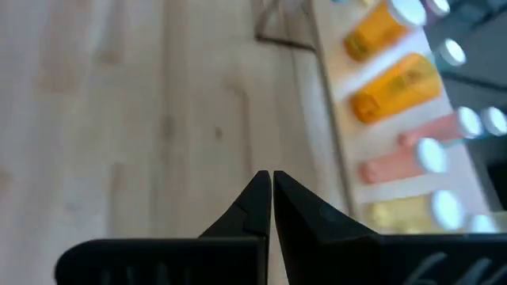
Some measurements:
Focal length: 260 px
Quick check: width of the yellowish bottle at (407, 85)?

The width across the yellowish bottle at (407, 85) works out to 3.8 centimeters.

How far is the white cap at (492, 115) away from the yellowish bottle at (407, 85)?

Taking depth into account, the white cap at (492, 115) and the yellowish bottle at (407, 85) are 9.7 centimeters apart.

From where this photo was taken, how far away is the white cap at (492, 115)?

In this image, the depth of the white cap at (492, 115) is roughly 23.4 centimeters.

